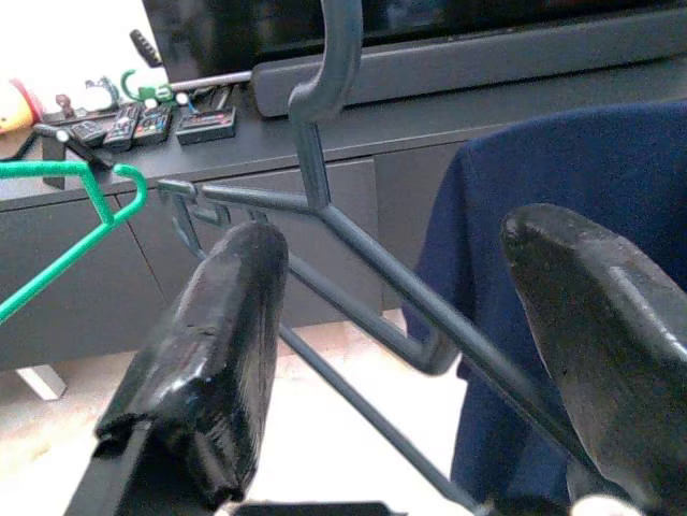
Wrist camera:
(1) the depth at the surface at (54, 466)?
A: 1943 mm
B: 531 mm
C: 1016 mm
D: 278 mm
Solution: C
(2) closest to cam between the surface at (594, 345) and the surface at (69, 63)?
A: the surface at (594, 345)
B: the surface at (69, 63)
Solution: A
(3) Going by depth from the camera, is the surface at (590, 261) the nearer one relative to the surface at (227, 82)?
A: Yes
B: No
Solution: A
(4) What is the distance between the camera and the surface at (190, 346)?
A: 30 mm
B: 15 mm
C: 58 mm
D: 8 mm
Solution: C
(5) What depth does the camera see the surface at (254, 441) at?
A: 36 mm
B: 71 mm
C: 140 mm
D: 18 mm
Solution: B
